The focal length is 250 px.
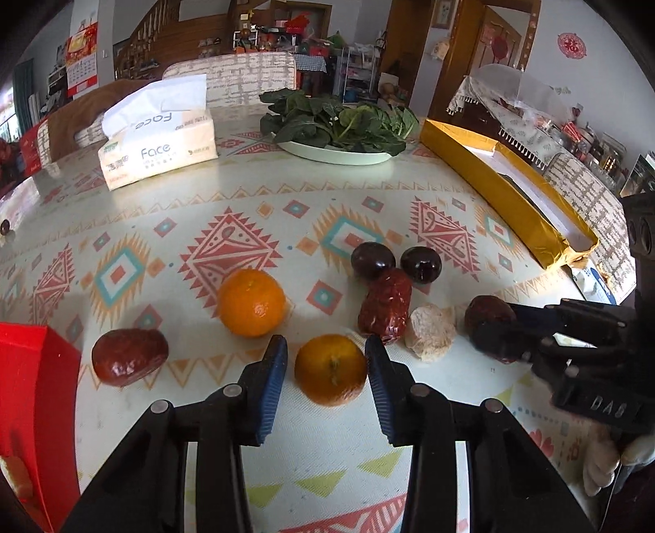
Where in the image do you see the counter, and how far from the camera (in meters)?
(368, 213), 0.214 meters

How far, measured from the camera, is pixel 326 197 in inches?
8.70

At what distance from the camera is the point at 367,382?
12.3 cm

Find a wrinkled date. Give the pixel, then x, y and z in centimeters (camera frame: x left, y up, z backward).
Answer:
(385, 306), at (-2.9, -1.5, -12.5)

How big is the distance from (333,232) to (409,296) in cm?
8.3

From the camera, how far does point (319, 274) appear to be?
0.164 meters

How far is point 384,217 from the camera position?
21.3cm

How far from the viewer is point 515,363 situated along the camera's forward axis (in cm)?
13.6

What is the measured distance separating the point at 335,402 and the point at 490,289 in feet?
0.523

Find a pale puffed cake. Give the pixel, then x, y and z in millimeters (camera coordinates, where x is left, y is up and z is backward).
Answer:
[430, 333], at (-56, -31, -125)

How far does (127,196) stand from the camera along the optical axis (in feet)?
0.650

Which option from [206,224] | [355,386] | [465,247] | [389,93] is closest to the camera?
[355,386]

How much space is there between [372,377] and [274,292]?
0.201ft

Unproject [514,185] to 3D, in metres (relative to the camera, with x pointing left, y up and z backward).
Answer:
(-0.316, 0.152, -0.316)

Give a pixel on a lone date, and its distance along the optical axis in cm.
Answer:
(130, 356), 8.9 cm

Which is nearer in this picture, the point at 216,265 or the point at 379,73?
the point at 216,265

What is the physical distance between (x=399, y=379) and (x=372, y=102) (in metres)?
3.851

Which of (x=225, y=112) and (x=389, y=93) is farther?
(x=389, y=93)

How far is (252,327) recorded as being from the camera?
0.379 feet

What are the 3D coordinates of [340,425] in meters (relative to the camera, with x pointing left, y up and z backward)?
(-0.007, -0.073, -0.108)

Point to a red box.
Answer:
(37, 389)

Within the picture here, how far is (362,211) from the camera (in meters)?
0.213
